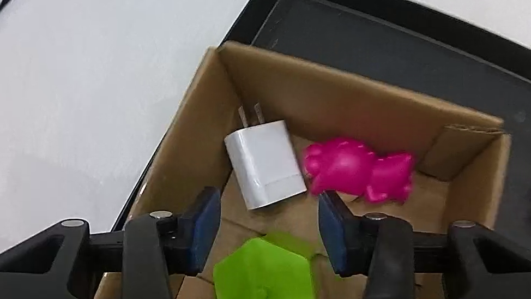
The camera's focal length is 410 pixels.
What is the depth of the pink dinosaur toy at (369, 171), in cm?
24.1
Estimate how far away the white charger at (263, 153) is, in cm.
25.1
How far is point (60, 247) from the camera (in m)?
0.074
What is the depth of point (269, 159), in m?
0.242
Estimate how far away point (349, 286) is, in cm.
23.0
